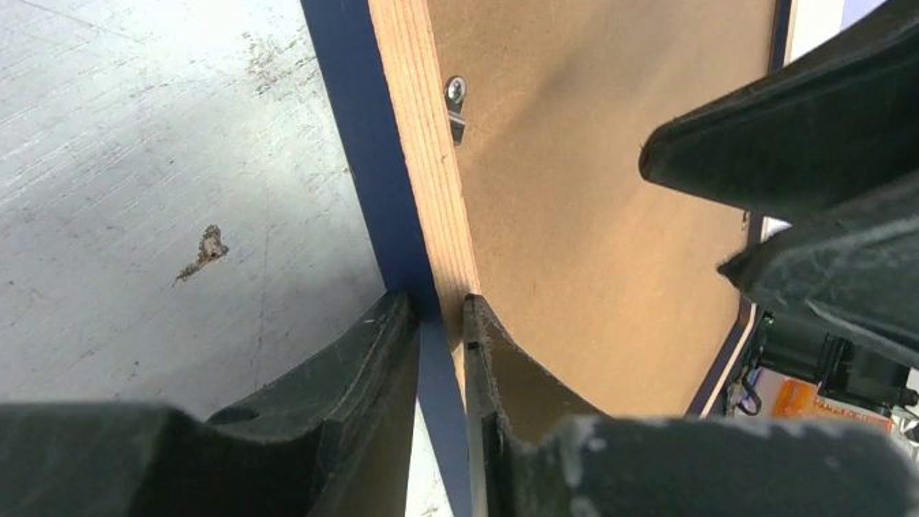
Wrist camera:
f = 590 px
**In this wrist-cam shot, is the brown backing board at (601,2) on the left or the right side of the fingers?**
right

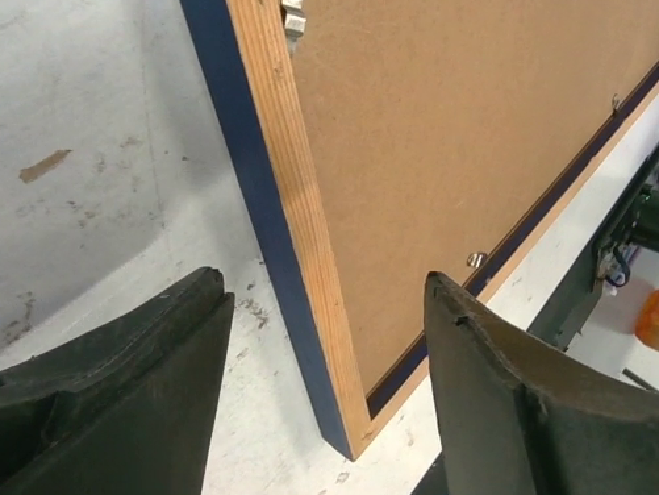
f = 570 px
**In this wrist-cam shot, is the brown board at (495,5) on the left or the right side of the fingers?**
right

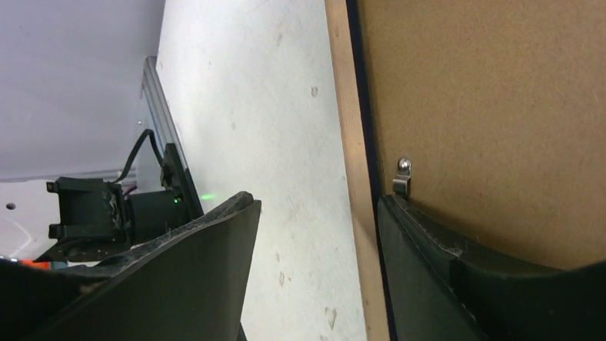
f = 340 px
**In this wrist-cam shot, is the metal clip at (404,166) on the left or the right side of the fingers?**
right

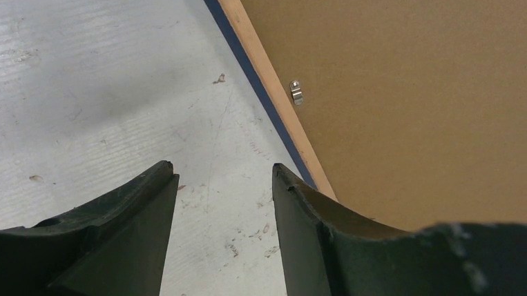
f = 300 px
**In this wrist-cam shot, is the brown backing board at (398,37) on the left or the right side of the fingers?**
right

